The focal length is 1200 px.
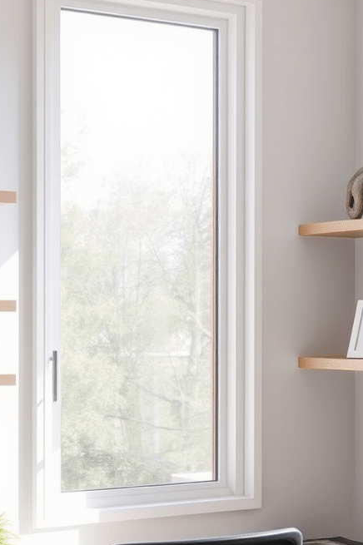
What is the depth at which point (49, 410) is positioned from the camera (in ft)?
10.6

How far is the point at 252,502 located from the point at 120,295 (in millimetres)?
745

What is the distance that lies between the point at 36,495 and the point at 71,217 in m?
0.78

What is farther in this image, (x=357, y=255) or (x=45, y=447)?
(x=357, y=255)

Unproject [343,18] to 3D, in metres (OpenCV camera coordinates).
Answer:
(0.51, -0.79, 3.85)

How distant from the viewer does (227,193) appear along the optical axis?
363cm

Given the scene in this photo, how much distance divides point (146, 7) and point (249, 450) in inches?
52.3

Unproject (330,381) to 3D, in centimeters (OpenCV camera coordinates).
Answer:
(47, 34, 375)

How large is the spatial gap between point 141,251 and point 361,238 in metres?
0.76

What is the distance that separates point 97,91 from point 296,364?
1023 millimetres

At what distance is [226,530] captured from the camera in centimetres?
351

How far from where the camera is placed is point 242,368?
360cm

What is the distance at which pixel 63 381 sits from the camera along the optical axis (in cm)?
331

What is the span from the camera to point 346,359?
3.56m

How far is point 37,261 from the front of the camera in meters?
3.21

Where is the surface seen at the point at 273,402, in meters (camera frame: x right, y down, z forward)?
(0.28, 0.40, 3.63)

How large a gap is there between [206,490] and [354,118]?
1272 mm

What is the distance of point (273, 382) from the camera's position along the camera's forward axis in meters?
3.64

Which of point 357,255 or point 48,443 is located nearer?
point 48,443

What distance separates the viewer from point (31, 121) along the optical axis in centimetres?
323
